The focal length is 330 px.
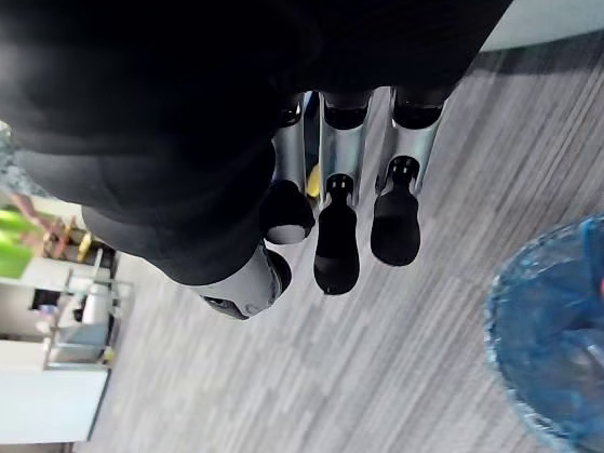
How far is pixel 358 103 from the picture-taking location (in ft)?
0.35

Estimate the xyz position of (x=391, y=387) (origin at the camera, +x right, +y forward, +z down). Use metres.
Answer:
(0.202, 0.720, 0.364)

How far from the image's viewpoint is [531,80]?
2.225 feet

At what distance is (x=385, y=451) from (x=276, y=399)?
0.45 m

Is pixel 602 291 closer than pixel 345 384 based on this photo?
Yes

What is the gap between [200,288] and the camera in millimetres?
86

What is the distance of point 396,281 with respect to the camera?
0.79m

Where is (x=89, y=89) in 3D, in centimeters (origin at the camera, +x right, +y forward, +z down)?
(-2.6, 4.1, -1.7)

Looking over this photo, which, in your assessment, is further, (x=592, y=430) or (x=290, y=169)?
(x=592, y=430)

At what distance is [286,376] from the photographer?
102.8cm

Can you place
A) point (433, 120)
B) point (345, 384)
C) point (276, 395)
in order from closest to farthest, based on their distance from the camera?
point (433, 120) < point (345, 384) < point (276, 395)

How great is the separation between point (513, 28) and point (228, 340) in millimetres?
1384

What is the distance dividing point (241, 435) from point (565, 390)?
3.692 feet

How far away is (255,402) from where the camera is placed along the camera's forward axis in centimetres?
113.0

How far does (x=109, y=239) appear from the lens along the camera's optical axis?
6.3 centimetres

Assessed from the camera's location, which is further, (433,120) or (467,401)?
(467,401)

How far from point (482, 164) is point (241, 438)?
1172mm

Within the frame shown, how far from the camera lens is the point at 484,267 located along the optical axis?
2.107 ft

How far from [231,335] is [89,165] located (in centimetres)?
149.4

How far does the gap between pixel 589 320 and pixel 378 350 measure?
0.46 metres

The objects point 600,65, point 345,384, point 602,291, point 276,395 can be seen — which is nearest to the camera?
point 602,291

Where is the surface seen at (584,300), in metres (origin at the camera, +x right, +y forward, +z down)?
(0.315, 0.374, 0.083)

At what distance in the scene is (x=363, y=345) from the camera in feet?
2.68
